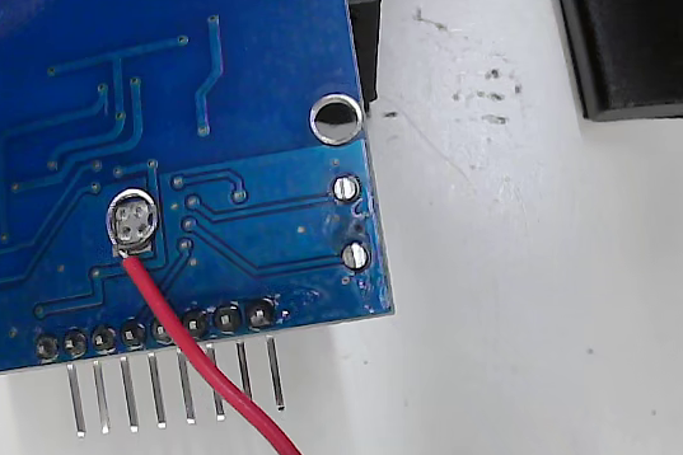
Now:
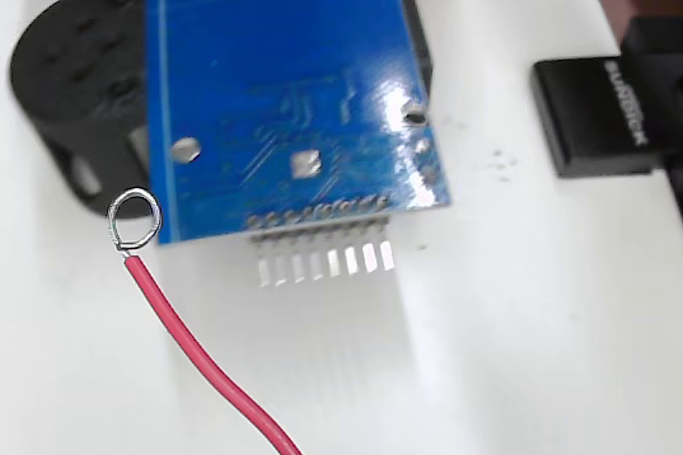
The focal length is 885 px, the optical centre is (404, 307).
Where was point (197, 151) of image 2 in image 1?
out of view
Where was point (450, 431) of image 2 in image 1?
out of view
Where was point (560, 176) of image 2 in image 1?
[589, 117]
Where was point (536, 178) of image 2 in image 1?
[551, 117]
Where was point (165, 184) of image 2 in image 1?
out of view
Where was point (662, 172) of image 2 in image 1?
out of view
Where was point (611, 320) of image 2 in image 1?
[646, 352]
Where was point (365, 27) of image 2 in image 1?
out of view
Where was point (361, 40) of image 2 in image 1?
out of view
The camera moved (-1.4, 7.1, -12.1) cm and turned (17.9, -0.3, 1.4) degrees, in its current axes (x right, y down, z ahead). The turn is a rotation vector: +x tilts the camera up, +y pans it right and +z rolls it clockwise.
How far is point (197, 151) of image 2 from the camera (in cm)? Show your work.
Match in image 1: out of view, so can't triangulate
Depth by eye ≈ 25.0 cm
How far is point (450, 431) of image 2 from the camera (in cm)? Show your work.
Match in image 1: out of view, so can't triangulate
Depth by eye ≈ 30.9 cm
